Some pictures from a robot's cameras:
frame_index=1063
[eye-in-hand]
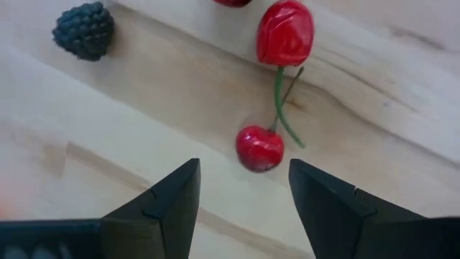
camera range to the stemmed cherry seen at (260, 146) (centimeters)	11.1
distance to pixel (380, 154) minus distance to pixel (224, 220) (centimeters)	-3.6
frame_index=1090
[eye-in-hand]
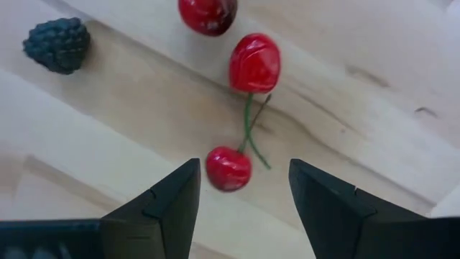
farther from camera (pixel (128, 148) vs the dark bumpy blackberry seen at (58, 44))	pixel (128, 148)
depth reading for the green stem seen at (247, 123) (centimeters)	12.5
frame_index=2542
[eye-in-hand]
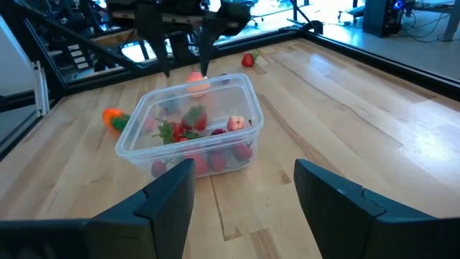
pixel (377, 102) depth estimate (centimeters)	35.8
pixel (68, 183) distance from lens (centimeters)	33.4
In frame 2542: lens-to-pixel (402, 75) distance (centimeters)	40.2
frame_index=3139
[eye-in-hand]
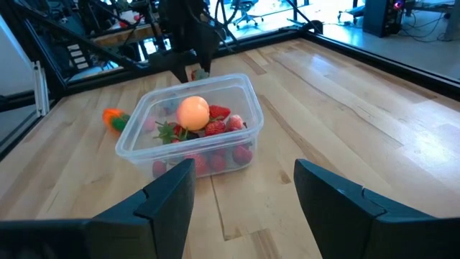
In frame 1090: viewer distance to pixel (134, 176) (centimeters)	14.3
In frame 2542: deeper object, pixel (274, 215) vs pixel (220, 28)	pixel (220, 28)
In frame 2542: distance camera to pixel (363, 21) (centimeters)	341.8
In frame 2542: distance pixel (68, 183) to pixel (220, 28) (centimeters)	30.7
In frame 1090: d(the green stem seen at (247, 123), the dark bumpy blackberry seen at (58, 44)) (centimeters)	9.4
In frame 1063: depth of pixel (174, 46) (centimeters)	11.7
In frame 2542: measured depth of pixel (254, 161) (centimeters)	30.0
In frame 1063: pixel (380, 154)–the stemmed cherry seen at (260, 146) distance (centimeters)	6.5
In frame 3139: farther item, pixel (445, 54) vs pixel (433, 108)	pixel (445, 54)
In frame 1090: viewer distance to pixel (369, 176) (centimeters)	13.1
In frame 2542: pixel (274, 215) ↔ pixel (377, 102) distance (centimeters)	25.6
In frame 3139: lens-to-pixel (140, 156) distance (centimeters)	23.8
